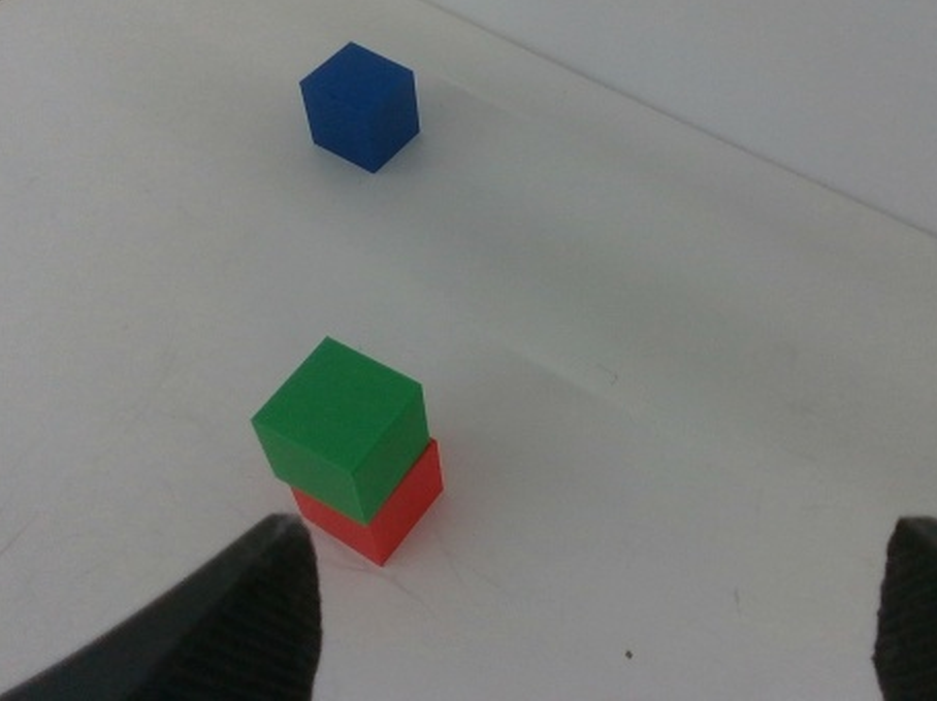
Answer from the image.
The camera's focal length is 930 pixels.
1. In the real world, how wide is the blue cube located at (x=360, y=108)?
7.8 centimetres, roughly.
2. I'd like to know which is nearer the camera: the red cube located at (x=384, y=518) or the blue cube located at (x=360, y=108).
The closer one is the red cube.
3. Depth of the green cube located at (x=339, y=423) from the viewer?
38.6 centimetres, roughly.
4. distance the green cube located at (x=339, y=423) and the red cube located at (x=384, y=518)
About 6.3 centimetres, straight-line.
